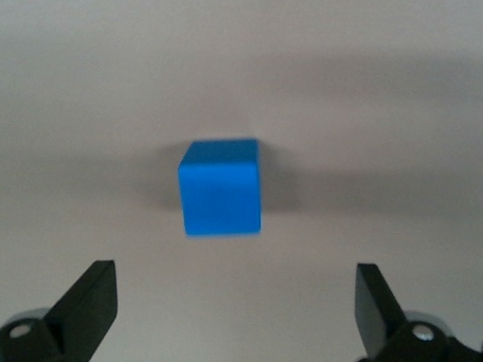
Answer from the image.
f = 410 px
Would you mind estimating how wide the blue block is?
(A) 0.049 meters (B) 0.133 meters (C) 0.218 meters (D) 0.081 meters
A
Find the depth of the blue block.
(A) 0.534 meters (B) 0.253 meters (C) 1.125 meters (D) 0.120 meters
B
